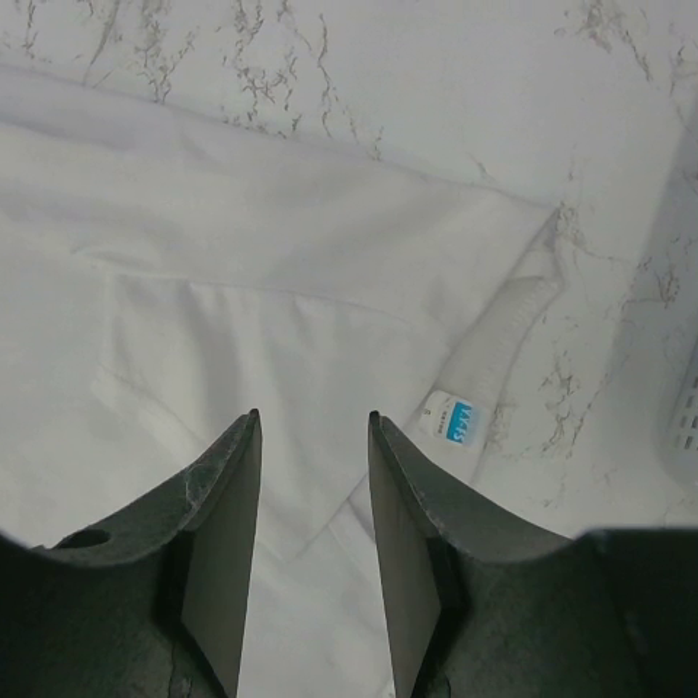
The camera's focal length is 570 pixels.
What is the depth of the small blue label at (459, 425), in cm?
31.4
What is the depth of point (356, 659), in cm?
29.5
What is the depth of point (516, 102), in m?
0.313
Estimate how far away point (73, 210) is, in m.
0.306
